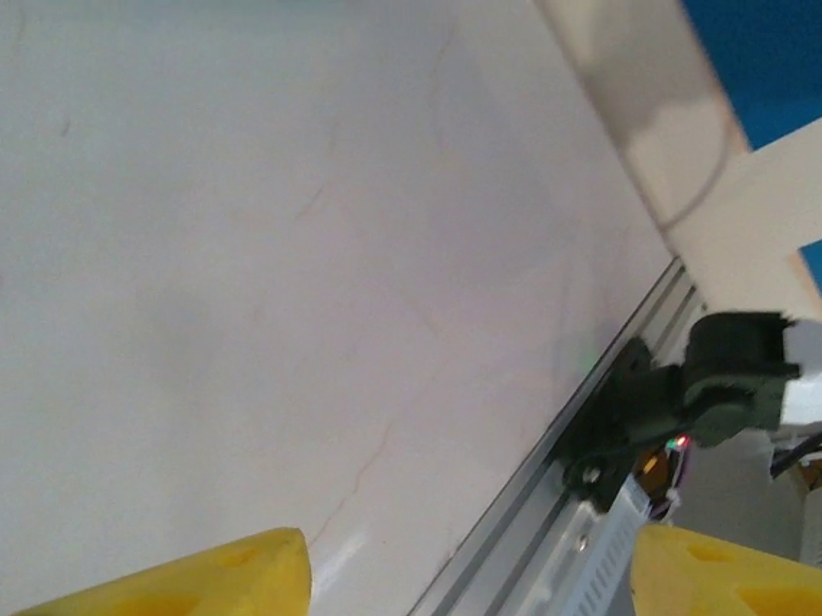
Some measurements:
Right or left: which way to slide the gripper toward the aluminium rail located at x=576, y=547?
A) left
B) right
B
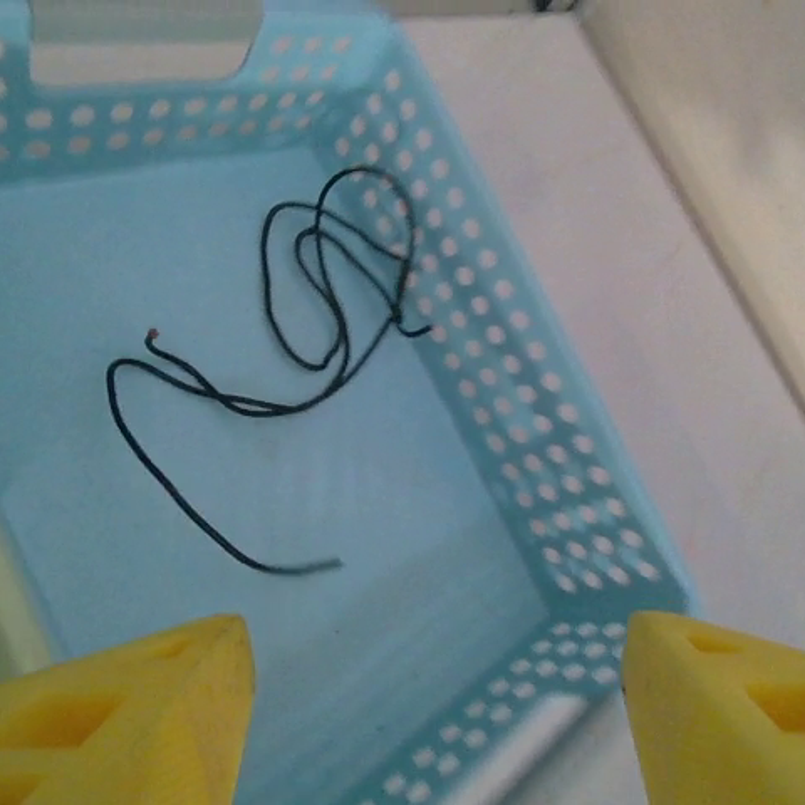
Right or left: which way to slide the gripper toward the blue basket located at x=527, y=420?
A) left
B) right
B
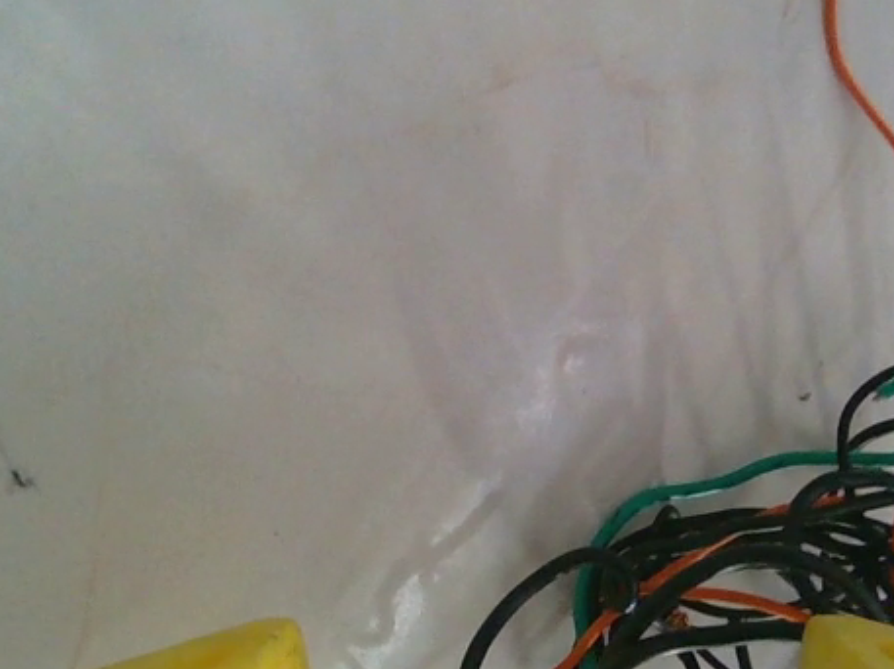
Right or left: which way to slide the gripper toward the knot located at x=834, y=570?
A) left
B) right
B
